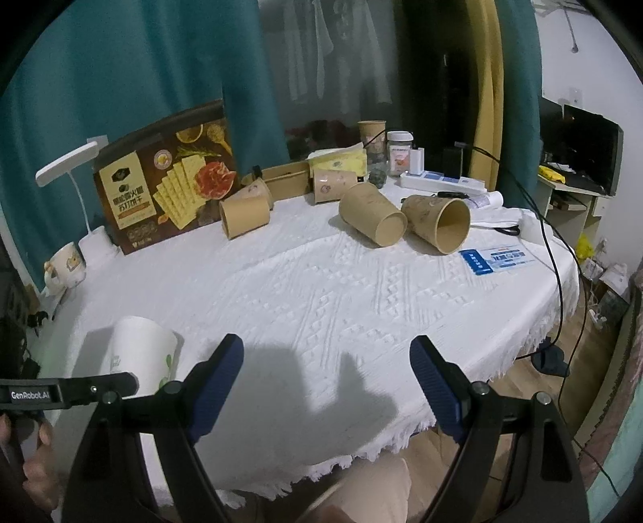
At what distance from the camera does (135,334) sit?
167 mm

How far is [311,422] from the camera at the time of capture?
161 millimetres

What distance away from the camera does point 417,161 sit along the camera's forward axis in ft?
1.57

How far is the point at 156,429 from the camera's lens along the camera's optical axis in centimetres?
4.8

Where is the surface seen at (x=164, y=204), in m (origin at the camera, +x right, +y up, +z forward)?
(-0.342, 0.136, 0.428)

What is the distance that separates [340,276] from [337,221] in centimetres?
14.7

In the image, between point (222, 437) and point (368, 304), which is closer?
point (222, 437)

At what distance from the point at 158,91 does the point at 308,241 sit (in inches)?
21.04

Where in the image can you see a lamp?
(68,165)

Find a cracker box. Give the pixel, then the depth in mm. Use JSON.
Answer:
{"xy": [168, 177], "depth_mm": 404}

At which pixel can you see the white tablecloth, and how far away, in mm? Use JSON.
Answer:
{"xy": [322, 289], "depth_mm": 281}

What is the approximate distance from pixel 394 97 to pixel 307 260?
1.17m

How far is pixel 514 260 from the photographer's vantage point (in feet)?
0.89

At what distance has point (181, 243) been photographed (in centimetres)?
43.6

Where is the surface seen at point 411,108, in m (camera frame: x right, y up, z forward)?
(0.412, 0.770, 0.954)

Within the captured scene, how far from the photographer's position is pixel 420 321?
226mm

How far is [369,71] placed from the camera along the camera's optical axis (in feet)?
2.92

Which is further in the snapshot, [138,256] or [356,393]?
[138,256]

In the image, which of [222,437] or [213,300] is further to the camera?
[213,300]

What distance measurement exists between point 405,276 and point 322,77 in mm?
1006
